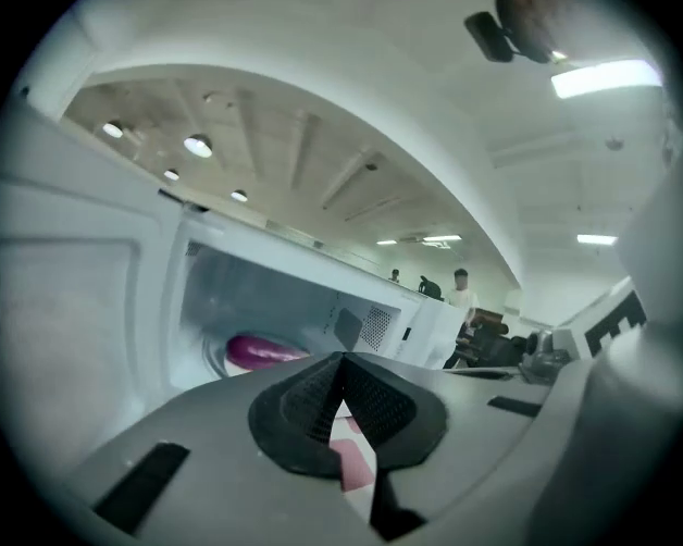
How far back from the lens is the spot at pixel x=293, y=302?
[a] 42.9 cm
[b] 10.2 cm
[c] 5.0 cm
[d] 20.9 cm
a
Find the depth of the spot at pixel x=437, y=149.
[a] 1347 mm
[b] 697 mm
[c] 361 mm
a
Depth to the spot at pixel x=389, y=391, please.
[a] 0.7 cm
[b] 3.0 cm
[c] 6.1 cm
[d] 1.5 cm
c
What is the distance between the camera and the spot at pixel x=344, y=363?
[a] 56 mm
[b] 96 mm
b
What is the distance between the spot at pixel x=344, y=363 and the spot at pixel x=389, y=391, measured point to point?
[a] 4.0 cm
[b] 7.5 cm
a
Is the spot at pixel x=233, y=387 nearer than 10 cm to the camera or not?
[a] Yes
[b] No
a
